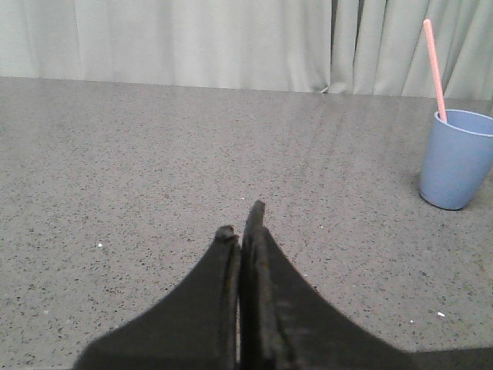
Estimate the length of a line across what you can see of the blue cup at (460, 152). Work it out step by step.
Actual span ≈ 12.1 cm
Edge pixels: (447, 209), (470, 111)
Span in pixels = √((470 − 447)² + (209 − 111)²) = 101 px
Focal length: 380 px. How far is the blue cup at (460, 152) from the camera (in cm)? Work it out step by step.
Distance = focal length × actual span / span in pixels = 380 × 12.1 / 101 = 45.5 cm
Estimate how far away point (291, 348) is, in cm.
6.0
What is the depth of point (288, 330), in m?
0.066
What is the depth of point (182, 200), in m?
0.436
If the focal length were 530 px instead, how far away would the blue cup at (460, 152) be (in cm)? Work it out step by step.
Distance = focal length × actual span / span in pixels = 530 × 12.1 / 101 = 63.5 cm
